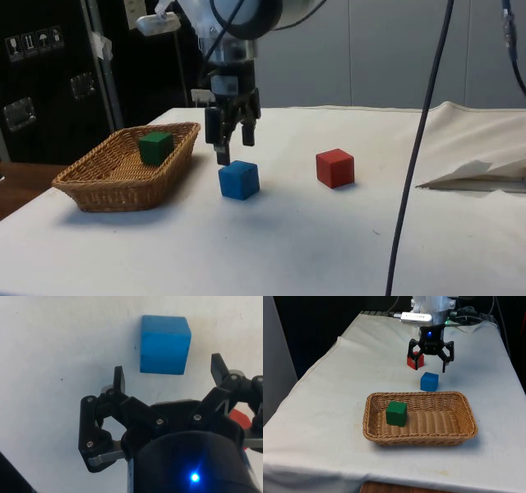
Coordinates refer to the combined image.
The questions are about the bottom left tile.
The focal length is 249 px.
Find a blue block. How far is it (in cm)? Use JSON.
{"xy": [165, 345], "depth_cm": 25.8}
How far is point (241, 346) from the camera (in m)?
0.311
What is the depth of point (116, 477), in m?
0.491
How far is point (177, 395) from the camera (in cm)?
36.1
